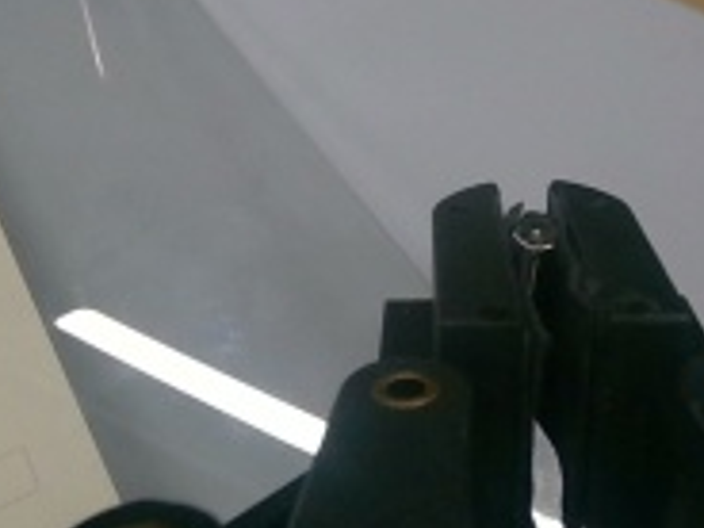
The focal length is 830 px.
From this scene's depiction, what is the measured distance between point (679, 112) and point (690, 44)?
34 mm

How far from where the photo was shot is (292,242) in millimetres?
201

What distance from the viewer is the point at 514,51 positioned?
24.5 cm

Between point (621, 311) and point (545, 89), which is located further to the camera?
point (545, 89)

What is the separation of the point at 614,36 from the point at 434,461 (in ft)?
0.73

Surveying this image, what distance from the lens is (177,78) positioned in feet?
0.75

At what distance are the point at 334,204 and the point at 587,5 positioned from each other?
0.392 ft

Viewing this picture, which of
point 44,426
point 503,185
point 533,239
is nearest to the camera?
point 533,239

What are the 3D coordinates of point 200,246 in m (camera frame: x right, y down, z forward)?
(-0.034, -0.004, 0.198)

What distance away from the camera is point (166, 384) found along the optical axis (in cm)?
17.9

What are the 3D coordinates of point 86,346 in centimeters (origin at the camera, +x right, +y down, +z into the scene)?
(-5.4, 1.7, 18.2)

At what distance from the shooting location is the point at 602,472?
0.08m

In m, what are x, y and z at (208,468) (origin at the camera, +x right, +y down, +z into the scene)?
(-0.027, 0.039, 0.170)

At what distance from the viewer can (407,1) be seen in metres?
0.25

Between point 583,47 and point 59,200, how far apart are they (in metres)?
0.16

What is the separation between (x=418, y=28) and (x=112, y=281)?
0.12 metres

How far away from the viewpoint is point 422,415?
6.8 centimetres

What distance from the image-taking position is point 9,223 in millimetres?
198

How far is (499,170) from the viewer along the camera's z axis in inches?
8.59

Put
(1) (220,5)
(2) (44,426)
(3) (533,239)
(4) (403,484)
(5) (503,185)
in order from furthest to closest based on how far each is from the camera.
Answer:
(1) (220,5) > (5) (503,185) > (2) (44,426) > (3) (533,239) > (4) (403,484)

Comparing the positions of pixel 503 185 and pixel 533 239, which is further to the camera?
pixel 503 185

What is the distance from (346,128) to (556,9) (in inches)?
3.48
